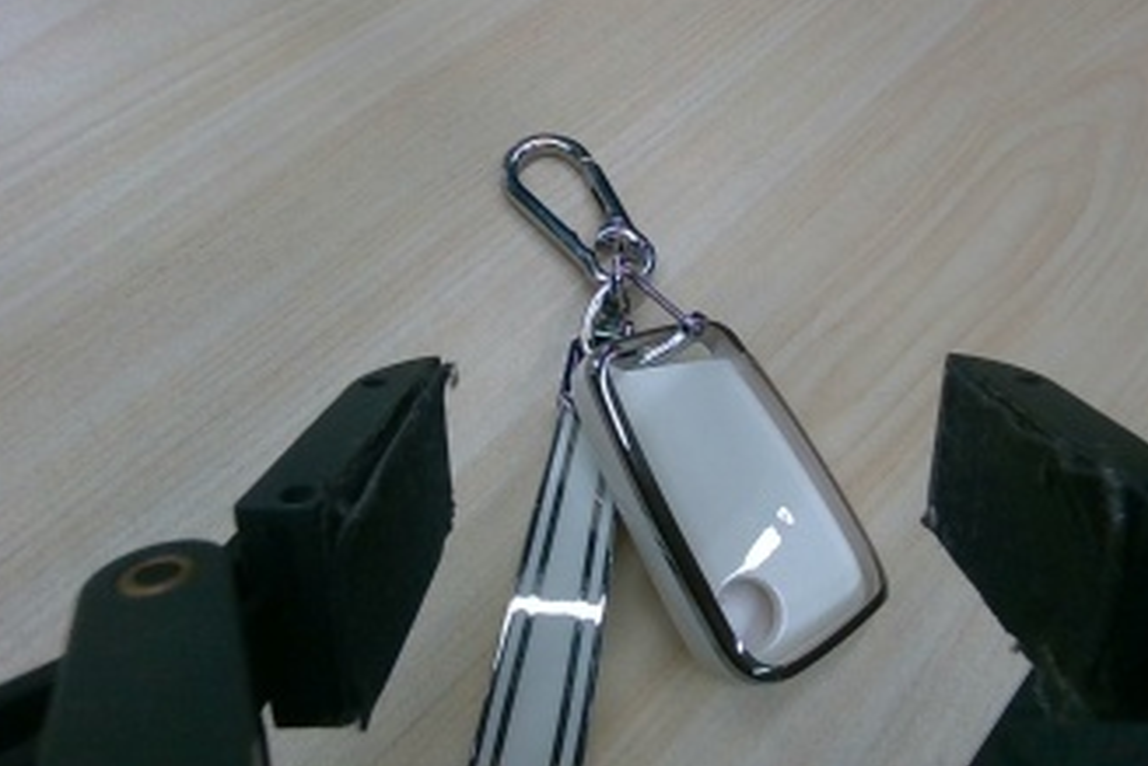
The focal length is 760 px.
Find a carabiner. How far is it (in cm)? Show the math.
Location: (621, 236)
Edges: (517, 144), (648, 275)
Apparent span = sqrt((648 - 517)**2 + (275 - 144)**2) = 185 px
Physical span ~ 4.5 cm
Distance = focal length * physical span / apparent span = 760 * 4.5 / 185 = 18.5 cm
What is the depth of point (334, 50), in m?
0.19
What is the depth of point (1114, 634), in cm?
6.7
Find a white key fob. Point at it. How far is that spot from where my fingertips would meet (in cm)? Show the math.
Where the fingertips would meet: at (698, 400), depth ~ 11.4 cm
White key fob: at (743, 529), depth ~ 13.8 cm
Forward = object depth - fingertip depth = 13.8 - 11.4 = 2.4 cm
Right of the fingertips ~ 1.0 cm
Down from the fingertips ~ 2.5 cm
Straight-line distance = sqrt(forward**2 + right**2 + down**2) = sqrt(2.4**2 + 1.0**2 + 2.5**2) = 3.6 cm
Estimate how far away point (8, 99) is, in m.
0.17
